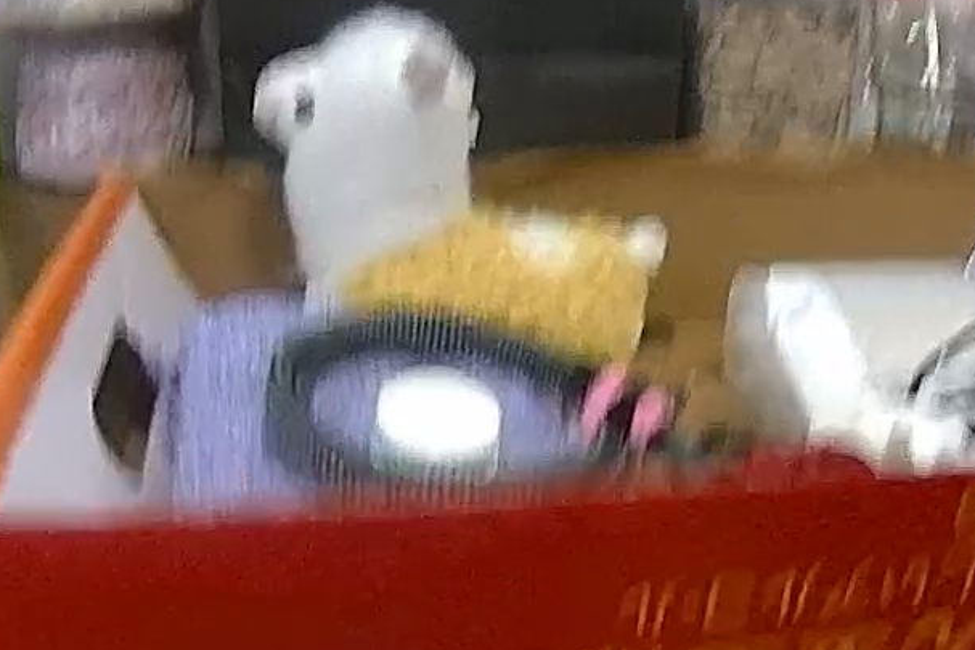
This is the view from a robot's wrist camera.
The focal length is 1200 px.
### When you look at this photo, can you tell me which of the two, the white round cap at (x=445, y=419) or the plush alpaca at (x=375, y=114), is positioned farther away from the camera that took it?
The plush alpaca

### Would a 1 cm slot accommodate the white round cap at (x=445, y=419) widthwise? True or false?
False

